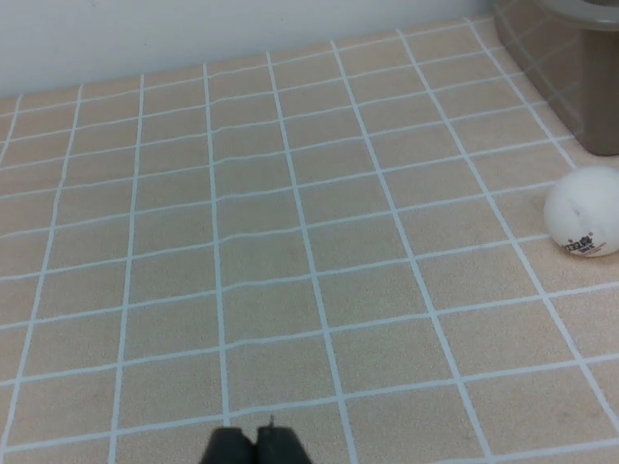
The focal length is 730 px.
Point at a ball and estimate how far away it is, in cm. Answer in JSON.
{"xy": [593, 203], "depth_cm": 30.9}
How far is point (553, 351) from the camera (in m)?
0.30
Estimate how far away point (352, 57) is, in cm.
52.2
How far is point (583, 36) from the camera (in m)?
0.33
